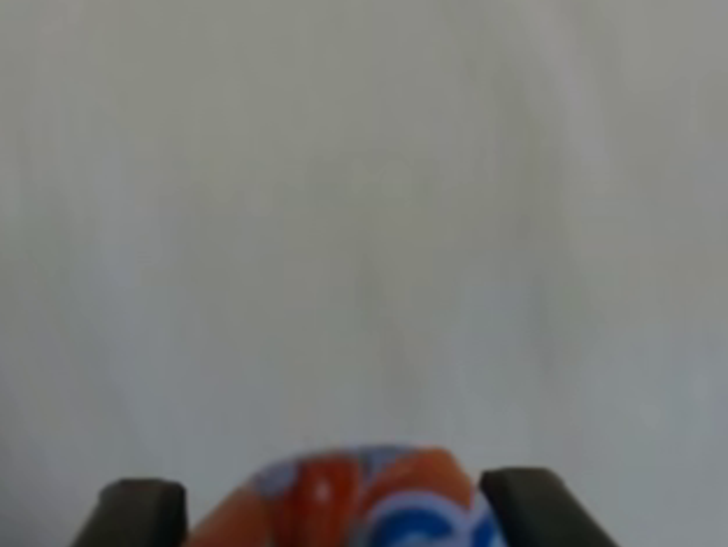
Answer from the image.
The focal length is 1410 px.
What's the depth to pixel (296, 1)?
(A) 10.6 cm
(B) 20.0 cm

B

Give me the range from the camera to pixel (459, 385).
(A) 21.0 cm
(B) 6.3 cm
(C) 11.5 cm

A

What's the depth to pixel (708, 252)?
(A) 4.8 cm
(B) 21.3 cm
(C) 10.1 cm
(D) 44.8 cm

B

Could you work out the distance between pixel (296, 1) and pixel (708, 252)?
(A) 24.2 cm
(B) 7.1 cm
(C) 3.9 cm
(D) 13.1 cm

B

Could you work out the distance between pixel (661, 257) and pixel (124, 296)?
(A) 7.9 cm
(B) 11.3 cm

A

